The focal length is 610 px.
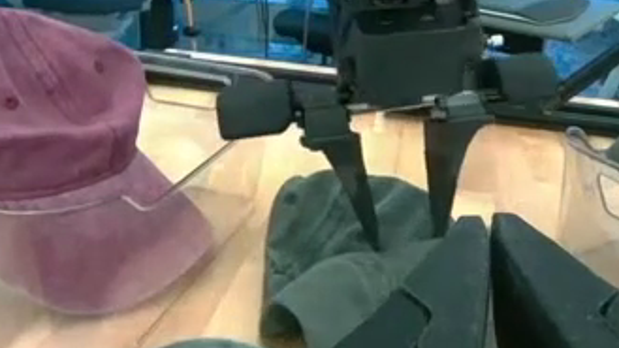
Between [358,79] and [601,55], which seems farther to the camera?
[601,55]

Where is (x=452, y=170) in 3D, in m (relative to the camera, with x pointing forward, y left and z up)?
(0.351, -0.084, 0.002)

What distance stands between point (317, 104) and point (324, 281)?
9.6cm

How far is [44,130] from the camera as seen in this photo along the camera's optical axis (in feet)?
1.240

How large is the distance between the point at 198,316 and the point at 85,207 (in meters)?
0.089

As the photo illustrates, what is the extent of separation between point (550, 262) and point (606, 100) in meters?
0.788

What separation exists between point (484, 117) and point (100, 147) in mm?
231

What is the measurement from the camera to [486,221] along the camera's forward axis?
49.6 cm

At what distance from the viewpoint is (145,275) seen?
39.7cm

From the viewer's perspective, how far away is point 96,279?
378 mm

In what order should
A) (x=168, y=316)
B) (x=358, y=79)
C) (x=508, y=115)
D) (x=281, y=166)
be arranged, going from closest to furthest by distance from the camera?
(x=358, y=79), (x=168, y=316), (x=281, y=166), (x=508, y=115)

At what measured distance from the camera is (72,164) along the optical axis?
0.387 meters

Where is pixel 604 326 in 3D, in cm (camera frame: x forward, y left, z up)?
(6.2, -3.1, -1.7)

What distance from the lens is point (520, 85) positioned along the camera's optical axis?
12.92 inches

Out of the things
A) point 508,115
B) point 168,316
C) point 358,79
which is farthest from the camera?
point 508,115

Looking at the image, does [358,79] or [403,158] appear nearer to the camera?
[358,79]

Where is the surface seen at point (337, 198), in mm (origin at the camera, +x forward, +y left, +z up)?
(417, -20, -16)

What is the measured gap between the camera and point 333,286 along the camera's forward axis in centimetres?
33.9

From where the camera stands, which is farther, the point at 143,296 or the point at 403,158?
the point at 403,158

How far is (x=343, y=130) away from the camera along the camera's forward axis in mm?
329

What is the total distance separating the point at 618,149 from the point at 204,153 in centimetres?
37.9

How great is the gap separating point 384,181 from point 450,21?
0.164m

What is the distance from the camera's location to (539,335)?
0.230 feet
